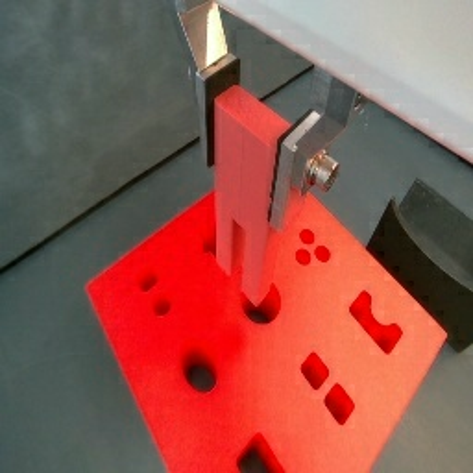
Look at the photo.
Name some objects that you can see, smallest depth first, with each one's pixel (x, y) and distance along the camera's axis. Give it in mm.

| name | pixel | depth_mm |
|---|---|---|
| red board with holes | [318, 375] | 241 |
| black curved block | [424, 242] | 352 |

